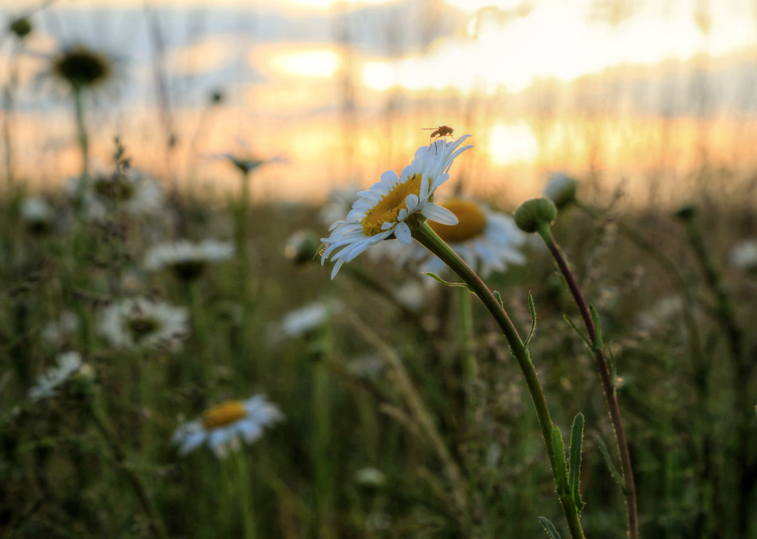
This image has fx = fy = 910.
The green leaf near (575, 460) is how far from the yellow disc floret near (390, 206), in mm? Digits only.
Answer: 70
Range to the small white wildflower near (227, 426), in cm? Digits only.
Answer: 37.3
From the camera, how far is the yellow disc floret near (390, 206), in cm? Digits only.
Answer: 20.8
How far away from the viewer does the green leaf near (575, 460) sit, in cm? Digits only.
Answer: 18.1
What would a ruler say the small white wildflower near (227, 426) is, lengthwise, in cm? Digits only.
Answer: 4.5
